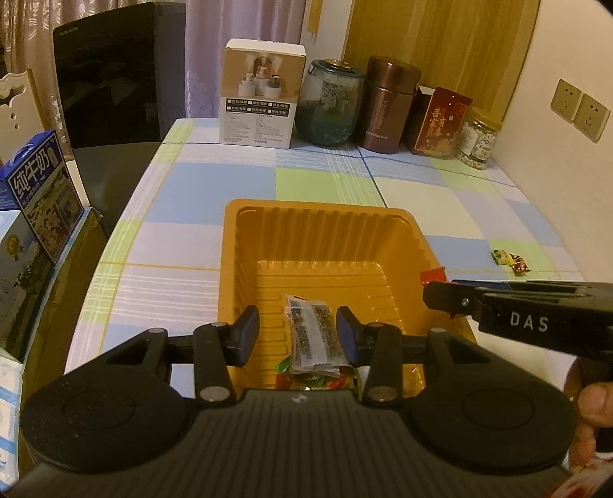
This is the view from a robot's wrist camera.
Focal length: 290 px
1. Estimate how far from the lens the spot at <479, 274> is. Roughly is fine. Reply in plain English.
Roughly 353 mm from the viewpoint.
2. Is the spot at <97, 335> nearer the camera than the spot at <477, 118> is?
yes
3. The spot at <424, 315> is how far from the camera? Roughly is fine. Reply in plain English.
262 mm.
